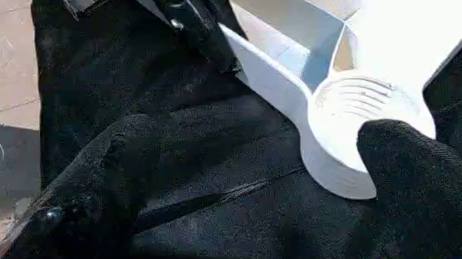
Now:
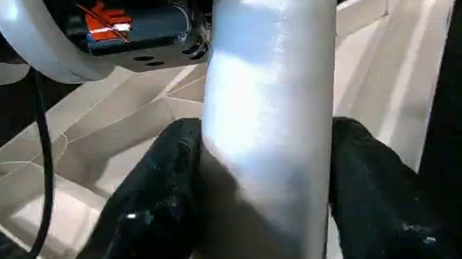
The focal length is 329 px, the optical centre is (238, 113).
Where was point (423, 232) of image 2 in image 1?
on the gripper
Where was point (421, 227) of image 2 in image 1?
on the gripper
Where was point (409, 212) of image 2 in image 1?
on the gripper
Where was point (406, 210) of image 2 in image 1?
on the gripper
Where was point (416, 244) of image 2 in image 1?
on the gripper
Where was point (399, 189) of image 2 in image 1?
on the gripper
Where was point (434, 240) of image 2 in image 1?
on the gripper
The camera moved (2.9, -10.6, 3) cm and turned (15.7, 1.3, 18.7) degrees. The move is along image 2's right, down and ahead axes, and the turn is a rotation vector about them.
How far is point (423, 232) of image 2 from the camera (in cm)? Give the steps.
In image 1: it moves with the camera, so can't triangulate
Depth by eye ≈ 6.0 cm
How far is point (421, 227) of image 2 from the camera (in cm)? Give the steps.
In image 1: it moves with the camera, so can't triangulate
Depth by eye ≈ 6.1 cm
